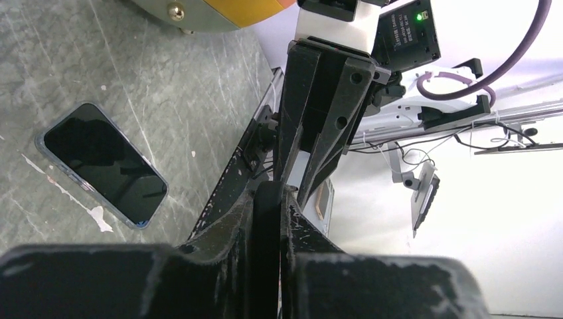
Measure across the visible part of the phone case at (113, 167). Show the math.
Actual span ≈ 15.3 cm
Edges: (58, 118), (160, 209)
Span in pixels = √((160 - 58)² + (209 - 118)²) = 137 px
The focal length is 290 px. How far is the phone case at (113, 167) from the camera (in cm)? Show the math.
Depth = focal length × actual span / span in pixels = 290 × 15.3 / 137 = 32.4 cm
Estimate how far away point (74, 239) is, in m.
0.28
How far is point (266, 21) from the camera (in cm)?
76.3
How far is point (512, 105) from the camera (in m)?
0.80
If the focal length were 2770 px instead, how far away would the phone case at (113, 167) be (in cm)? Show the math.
Depth = focal length × actual span / span in pixels = 2770 × 15.3 / 137 = 309.4 cm
